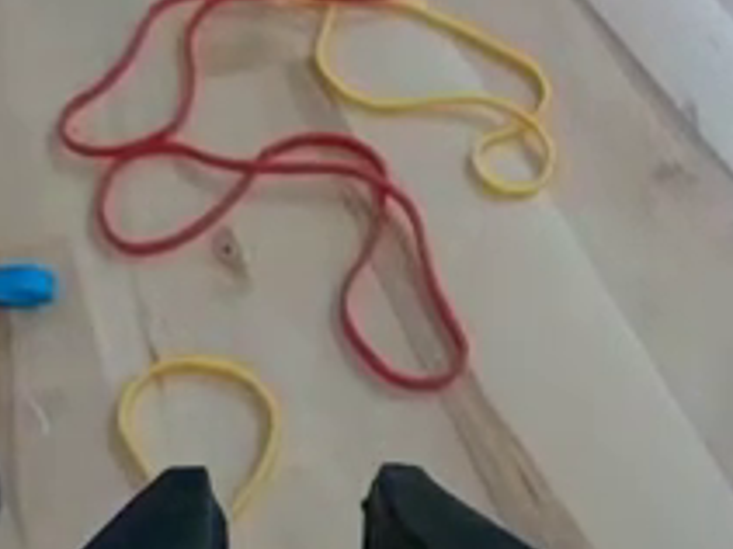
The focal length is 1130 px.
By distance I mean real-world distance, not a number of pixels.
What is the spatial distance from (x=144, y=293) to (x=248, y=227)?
0.036 metres

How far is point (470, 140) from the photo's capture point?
33.9 centimetres

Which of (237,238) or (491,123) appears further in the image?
(491,123)

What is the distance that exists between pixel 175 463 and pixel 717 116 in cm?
19.4

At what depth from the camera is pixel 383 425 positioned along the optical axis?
27.6 cm

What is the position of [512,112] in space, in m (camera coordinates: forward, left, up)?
(0.348, -0.042, 0.048)

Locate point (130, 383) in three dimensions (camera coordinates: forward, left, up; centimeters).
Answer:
(27.7, 5.9, -2.7)

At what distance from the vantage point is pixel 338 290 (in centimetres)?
30.2

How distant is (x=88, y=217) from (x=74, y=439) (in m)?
0.072

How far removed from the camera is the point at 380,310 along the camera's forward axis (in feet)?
0.979

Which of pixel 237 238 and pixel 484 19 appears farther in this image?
pixel 484 19

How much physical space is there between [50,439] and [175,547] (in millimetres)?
194

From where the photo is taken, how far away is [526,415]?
282 millimetres

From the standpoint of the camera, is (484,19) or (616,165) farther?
(484,19)

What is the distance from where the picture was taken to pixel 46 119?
1.093ft

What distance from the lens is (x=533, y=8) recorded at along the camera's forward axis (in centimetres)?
37.9

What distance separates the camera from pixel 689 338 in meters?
0.301

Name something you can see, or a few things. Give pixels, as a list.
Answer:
- yellow band (203, 422)
